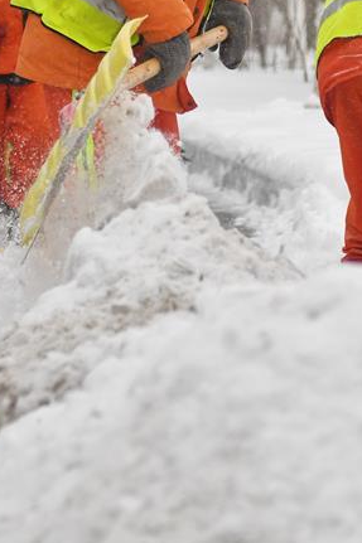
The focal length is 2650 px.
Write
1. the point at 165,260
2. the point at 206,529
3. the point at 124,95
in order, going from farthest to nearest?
the point at 124,95, the point at 165,260, the point at 206,529

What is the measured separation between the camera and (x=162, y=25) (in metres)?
7.41

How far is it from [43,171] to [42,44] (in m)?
0.58

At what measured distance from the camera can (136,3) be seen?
737cm

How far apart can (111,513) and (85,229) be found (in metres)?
2.29

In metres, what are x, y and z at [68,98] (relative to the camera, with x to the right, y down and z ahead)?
(-0.35, -0.54, 8.31)

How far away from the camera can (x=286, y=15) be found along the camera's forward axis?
3304 centimetres

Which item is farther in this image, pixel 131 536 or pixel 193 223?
pixel 193 223

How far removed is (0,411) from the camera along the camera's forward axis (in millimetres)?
4337

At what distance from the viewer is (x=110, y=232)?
5644 mm

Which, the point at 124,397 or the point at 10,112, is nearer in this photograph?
the point at 124,397

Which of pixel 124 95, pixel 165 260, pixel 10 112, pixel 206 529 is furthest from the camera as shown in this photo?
pixel 10 112

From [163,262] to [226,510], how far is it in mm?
1728

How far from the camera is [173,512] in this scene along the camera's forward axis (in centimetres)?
342

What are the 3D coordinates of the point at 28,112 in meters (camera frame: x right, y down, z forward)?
(-0.67, -0.70, 11.61)

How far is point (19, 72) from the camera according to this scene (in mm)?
8163

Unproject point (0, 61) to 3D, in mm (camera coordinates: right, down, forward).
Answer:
(-792, -925, 11635)

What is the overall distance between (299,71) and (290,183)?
2287 centimetres

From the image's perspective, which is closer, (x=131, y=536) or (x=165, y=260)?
(x=131, y=536)

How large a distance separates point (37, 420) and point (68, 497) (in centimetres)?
49

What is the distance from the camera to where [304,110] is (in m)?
20.8

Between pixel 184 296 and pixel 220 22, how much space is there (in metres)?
4.57

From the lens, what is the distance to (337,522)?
3.28m
